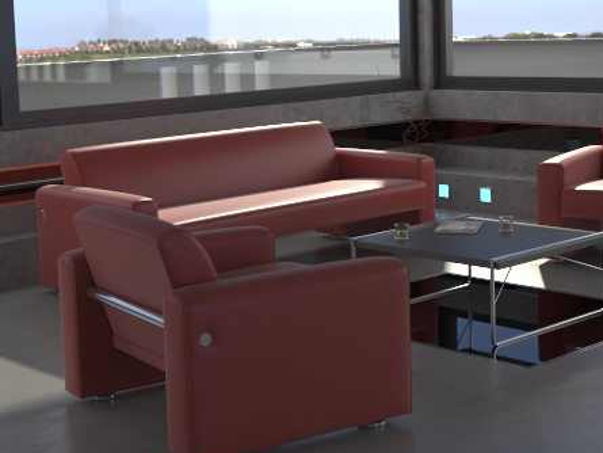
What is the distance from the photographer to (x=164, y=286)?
4.50m

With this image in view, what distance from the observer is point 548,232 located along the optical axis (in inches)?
263

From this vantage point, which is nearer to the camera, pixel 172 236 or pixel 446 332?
pixel 172 236

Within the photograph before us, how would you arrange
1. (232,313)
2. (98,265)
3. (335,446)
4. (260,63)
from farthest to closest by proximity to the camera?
(260,63)
(98,265)
(335,446)
(232,313)

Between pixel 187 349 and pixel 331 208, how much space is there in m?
3.39

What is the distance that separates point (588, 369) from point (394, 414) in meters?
1.20

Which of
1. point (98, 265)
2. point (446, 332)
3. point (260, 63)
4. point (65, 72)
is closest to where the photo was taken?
point (98, 265)

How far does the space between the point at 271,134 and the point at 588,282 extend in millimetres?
2404

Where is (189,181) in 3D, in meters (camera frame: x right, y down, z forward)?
(-0.74, -0.30, 7.81)

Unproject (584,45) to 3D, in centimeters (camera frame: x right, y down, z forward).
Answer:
(226, -145, 975)

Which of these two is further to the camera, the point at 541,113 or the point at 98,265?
the point at 541,113

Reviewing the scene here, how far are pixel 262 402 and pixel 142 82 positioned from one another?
15.4 feet

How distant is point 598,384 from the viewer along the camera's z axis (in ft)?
17.7

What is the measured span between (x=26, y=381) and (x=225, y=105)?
4.06m

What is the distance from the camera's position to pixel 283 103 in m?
9.62

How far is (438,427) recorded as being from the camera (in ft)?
16.0

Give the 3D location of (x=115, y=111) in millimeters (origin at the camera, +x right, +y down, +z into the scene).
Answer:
(-1331, -820, 8522)

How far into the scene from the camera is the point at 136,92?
8.70 m

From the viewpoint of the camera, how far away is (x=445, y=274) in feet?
25.2

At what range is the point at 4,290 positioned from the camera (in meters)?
7.51

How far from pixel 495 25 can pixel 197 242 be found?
6455 mm

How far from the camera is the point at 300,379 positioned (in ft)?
15.0

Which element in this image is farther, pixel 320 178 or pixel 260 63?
pixel 260 63
